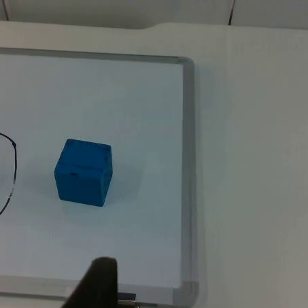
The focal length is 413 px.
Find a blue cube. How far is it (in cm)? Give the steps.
Pixel: (83, 172)
Edges: (78, 202), (88, 141)
Span in pixels = √((88 - 78)² + (202 - 141)²) = 62 px
True span ≈ 6.9 cm
Depth = focal length × true span / span in pixels = 413 × 6.9 / 62 = 46.0 cm
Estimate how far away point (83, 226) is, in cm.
44.4
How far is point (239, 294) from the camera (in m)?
0.40
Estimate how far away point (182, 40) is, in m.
0.68
